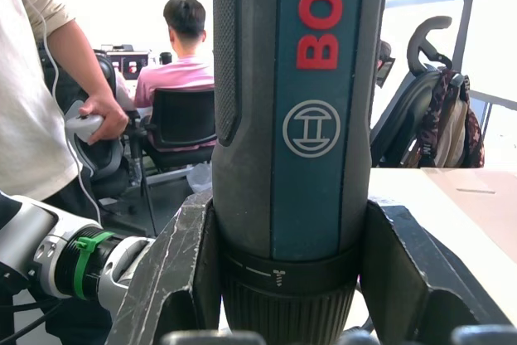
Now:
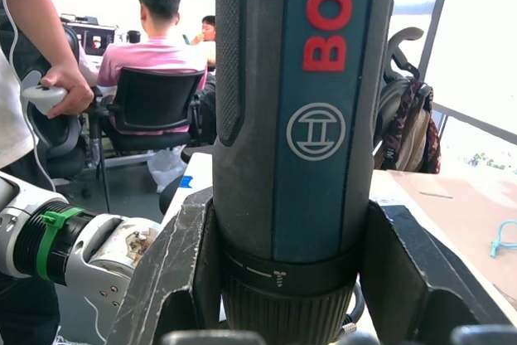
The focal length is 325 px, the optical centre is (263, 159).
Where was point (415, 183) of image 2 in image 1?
[452, 180]
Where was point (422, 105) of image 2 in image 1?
[458, 96]
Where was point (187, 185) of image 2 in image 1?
hidden
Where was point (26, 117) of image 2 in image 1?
[71, 145]
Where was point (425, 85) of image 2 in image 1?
[458, 74]
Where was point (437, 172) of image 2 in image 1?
[480, 165]
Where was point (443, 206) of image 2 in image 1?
[484, 202]
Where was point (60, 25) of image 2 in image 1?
[95, 57]
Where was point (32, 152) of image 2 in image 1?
[77, 178]
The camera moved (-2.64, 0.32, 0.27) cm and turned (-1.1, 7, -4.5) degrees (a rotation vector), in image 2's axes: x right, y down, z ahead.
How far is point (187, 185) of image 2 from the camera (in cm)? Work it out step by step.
In image 1: hidden, so can't triangulate
Estimated depth: about 53.9 cm
